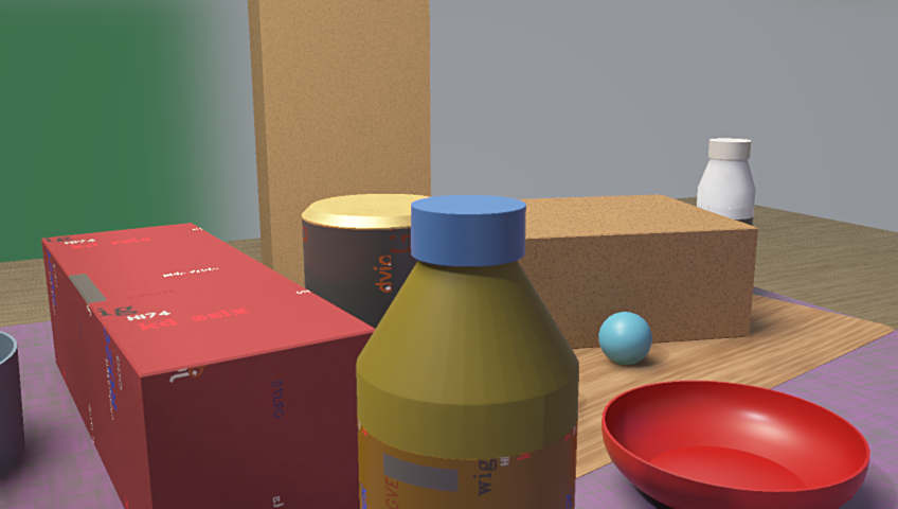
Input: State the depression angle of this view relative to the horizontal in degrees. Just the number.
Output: 13
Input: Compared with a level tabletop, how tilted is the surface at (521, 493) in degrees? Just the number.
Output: 90
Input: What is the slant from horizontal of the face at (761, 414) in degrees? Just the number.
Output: 62
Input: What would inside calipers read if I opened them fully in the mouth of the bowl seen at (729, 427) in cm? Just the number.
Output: 10.2
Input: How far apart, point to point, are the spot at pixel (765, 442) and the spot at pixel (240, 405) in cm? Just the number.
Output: 23.6
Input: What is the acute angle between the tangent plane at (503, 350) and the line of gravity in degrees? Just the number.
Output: 31
